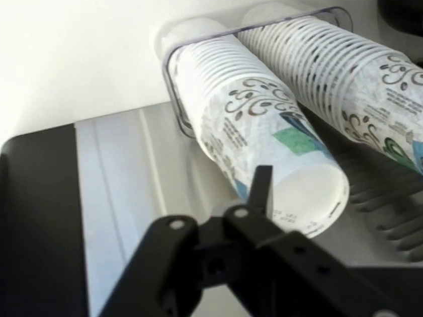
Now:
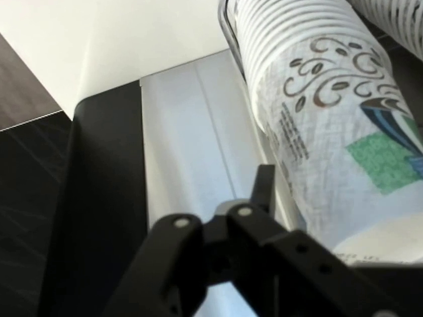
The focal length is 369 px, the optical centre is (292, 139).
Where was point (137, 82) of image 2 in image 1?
[71, 125]
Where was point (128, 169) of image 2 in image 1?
[61, 192]
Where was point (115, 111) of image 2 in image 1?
[49, 147]
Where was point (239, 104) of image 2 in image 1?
[170, 144]
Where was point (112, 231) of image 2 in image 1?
[45, 239]
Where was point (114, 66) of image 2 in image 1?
[52, 108]
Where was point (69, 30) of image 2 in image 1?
[17, 73]
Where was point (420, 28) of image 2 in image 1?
[311, 87]
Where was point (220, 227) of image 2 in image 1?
on the gripper
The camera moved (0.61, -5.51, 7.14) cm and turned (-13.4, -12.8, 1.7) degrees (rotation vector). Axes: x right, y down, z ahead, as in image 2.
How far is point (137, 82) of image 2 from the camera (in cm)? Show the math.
Same point in image 1: (71, 125)
Lens distortion: small
Corrected for the turn = (71, 125) rotated by (13.4, 12.8, -1.7) degrees = (165, 47)
Parallax in y = 47 - 82 = -35 px
Pixels from centre = 47 - 139 = -92 px
Depth = (focal length * move down - pixels from centre * move ahead) / parallax = (369 * (-5.51) - (-92) * 7.14) / (-35) = (-2033.19 - (-656.88)) / (-35) = -1376.31 / (-35) = 39.3 cm
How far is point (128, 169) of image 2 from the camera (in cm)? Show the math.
Same point in image 1: (61, 192)
Lens distortion: small
Corrected for the turn = (61, 192) rotated by (13.4, 12.8, -1.7) degrees = (165, 109)
Parallax in y = 109 - 169 = -60 px
Pixels from centre = 109 - 139 = -30 px
Depth = (focal length * move down - pixels from centre * move ahead) / parallax = (369 * (-5.51) - (-30) * 7.14) / (-60) = (-2033.19 - (-214.2)) / (-60) = -1818.99 / (-60) = 30.3 cm
